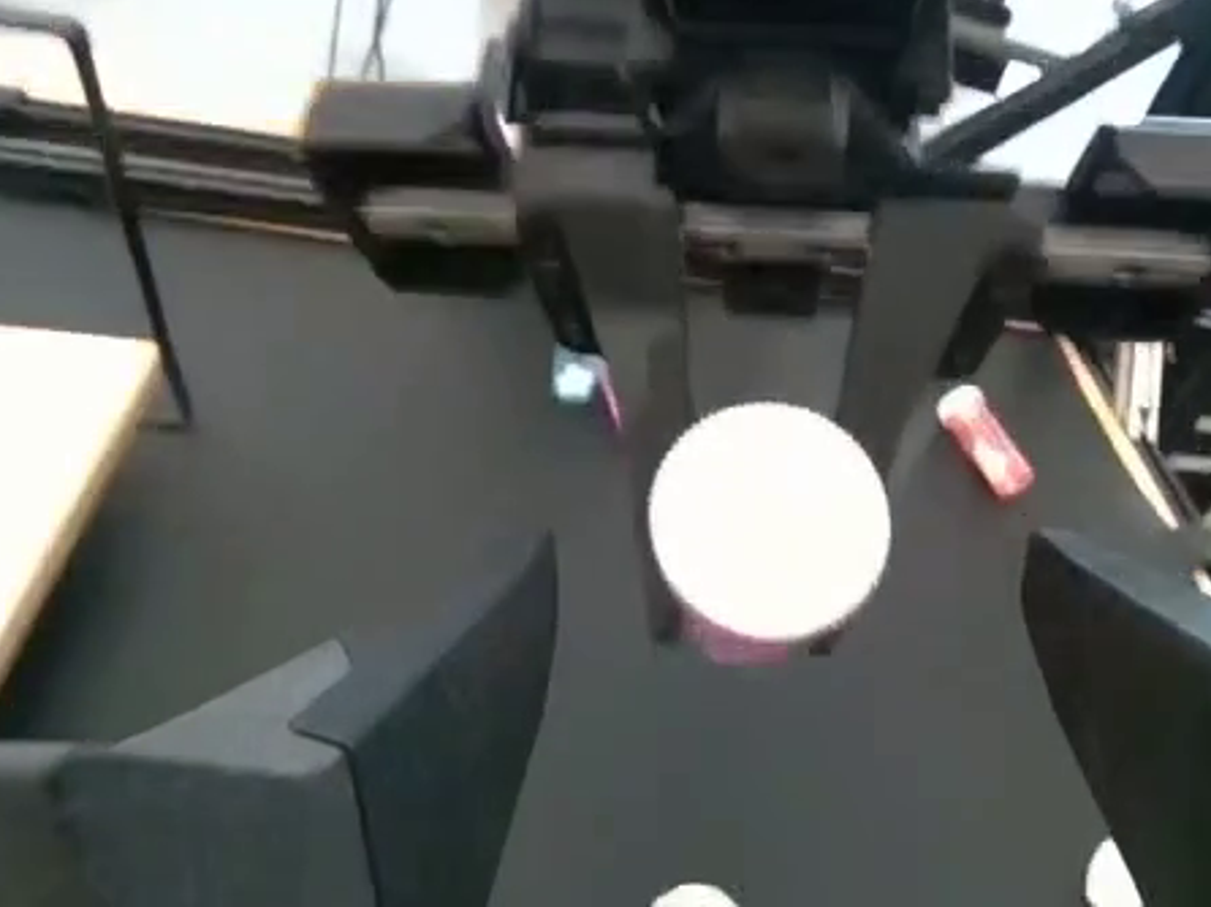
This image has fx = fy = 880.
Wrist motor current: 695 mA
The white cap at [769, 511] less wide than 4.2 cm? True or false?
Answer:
True
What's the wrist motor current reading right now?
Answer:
695 mA
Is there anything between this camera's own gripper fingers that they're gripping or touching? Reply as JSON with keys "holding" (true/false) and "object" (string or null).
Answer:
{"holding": false, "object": null}
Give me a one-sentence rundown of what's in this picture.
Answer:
A wrist camera looks down past two dark gripper fingers at a dark table with a white-topped container near the middle, a small red and white item to the right, a pale wooden board at the left and black robot hardware at the top.
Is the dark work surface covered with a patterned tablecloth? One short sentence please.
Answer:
No, the dark surface is plain.
